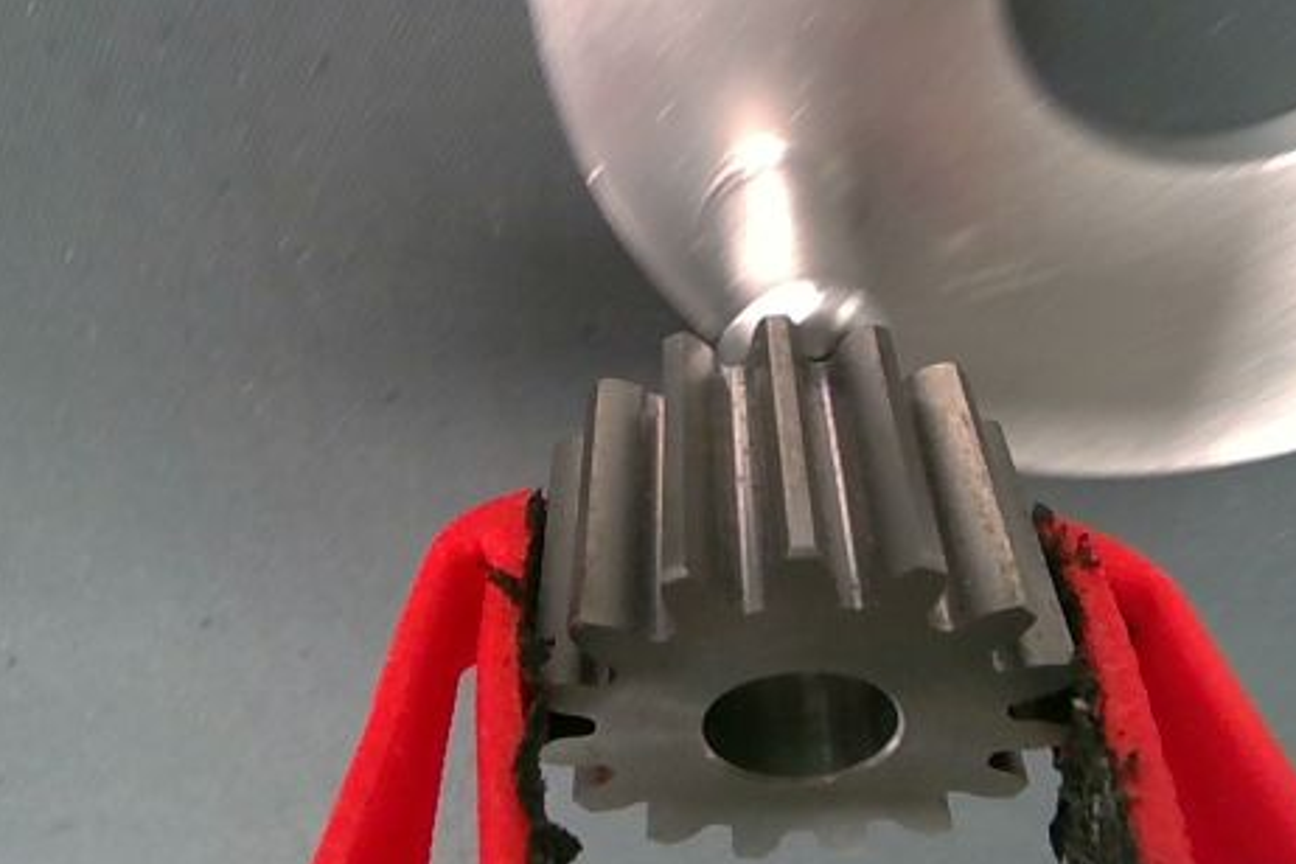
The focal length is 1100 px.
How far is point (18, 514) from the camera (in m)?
0.150
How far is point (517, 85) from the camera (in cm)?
11.6
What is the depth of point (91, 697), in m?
0.173
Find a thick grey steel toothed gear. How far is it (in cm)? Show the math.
Pixel: (803, 615)
Edge pixels: (541, 597), (1048, 574)
Span in pixels = sqrt((1048 - 541)**2 + (597 - 574)**2) = 508 px
Physical span ~ 3.8 cm
Depth = focal length * physical span / span in pixels = 1100 * 3.8 / 508 = 8.2 cm
